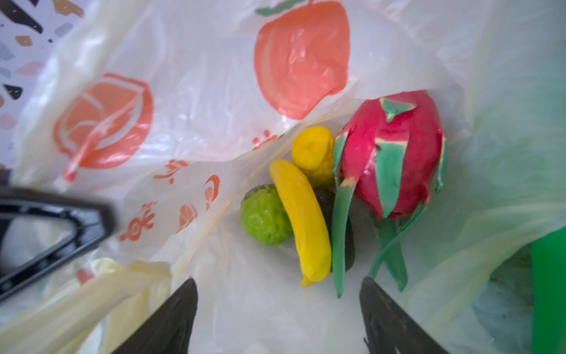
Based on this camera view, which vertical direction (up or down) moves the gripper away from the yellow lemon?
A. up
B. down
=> B.
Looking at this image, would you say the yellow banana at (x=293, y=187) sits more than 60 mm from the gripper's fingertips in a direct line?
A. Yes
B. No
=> A.
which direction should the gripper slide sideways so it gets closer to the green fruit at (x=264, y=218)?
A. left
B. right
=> A.
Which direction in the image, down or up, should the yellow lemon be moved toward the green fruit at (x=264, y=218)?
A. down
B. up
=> A.
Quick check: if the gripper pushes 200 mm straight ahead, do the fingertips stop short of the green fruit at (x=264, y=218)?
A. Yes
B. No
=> B.
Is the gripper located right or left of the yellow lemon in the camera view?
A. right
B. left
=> B.
